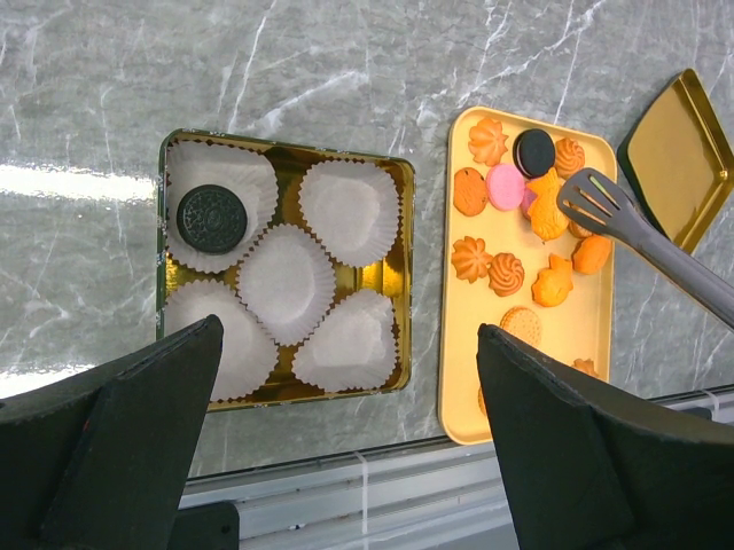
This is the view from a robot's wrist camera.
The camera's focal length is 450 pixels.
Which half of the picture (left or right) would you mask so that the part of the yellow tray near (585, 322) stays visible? Left.
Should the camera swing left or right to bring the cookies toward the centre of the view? Right.
